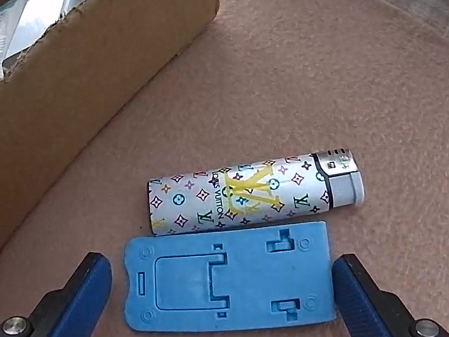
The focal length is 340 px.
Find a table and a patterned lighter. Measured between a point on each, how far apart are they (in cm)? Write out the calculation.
Table: pixel (410, 93), depth: about 14.3 cm
Patterned lighter: pixel (254, 192), depth: about 12.3 cm
Difference in the image plane: about 9.2 cm
Depth difference = 14.3 - 12.3 = 2.0 cm
Distance = sqrt(difference in the image plane^2 + depth difference^2) = sqrt(9.2^2 + 2.0^2) = 9.4 cm
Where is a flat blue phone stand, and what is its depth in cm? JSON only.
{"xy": [228, 285], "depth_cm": 11.5}
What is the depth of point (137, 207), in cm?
13.7
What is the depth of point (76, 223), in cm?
13.7
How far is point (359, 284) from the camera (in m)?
0.09
